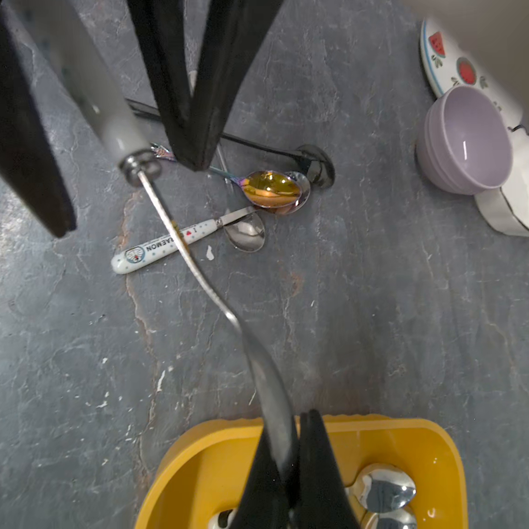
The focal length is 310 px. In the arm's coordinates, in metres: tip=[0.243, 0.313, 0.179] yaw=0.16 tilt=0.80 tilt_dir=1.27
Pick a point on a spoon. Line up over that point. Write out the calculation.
Spoon: at (385, 489)
Spot straight below the gripper: (205, 366)
Error right in the image ≈ 0.156 m
Error up in the image ≈ -0.098 m
Image right, in the arm's axes = (cos(yaw), sin(yaw)) = (cos(0.16), sin(0.16)) = (0.987, 0.159)
Image up, in the arm's axes = (-sin(yaw), cos(yaw)) = (-0.159, 0.987)
Move = error right * image right + error up * image up = 0.156 * (0.987, 0.159) + (-0.098) * (-0.159, 0.987) = (0.170, -0.072) m
Goal = tip + move = (0.243, 0.313) + (0.170, -0.072) = (0.413, 0.241) m
Distance to move = sqrt(0.170^2 + (-0.072)^2) = 0.185 m
Lined up to begin with (within 0.02 m)? 0.185 >= 0.02, so no
